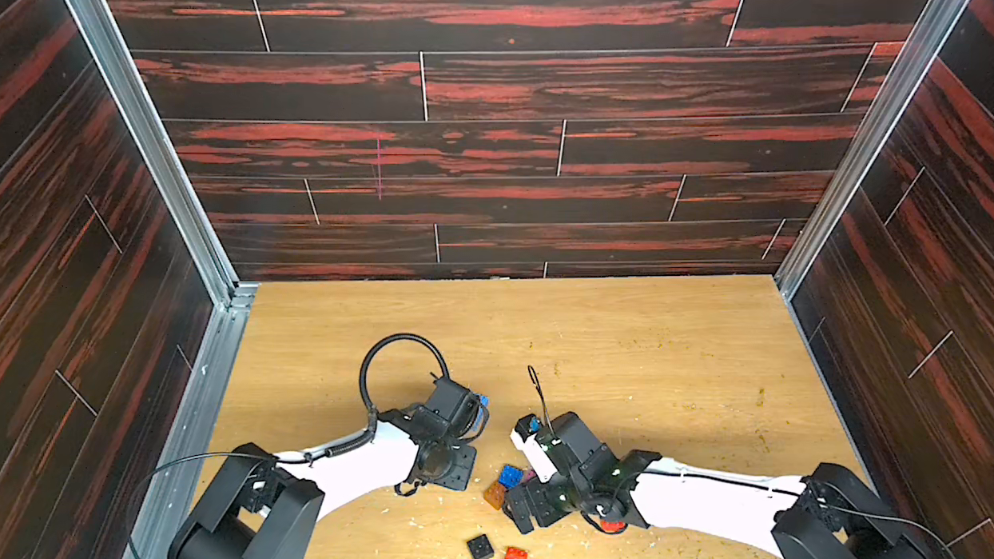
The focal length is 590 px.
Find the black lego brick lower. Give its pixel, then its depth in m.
(479, 547), 0.868 m
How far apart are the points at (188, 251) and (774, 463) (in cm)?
113.2
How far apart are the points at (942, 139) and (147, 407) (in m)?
1.30
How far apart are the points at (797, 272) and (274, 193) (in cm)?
104.3
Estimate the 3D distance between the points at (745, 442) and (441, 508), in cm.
52.5
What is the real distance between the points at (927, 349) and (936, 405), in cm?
8.3
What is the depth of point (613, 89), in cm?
91.1
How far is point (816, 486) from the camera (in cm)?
50.9
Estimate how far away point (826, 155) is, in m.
1.01
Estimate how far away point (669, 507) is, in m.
0.60
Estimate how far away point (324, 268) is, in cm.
125.0
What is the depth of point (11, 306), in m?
0.70
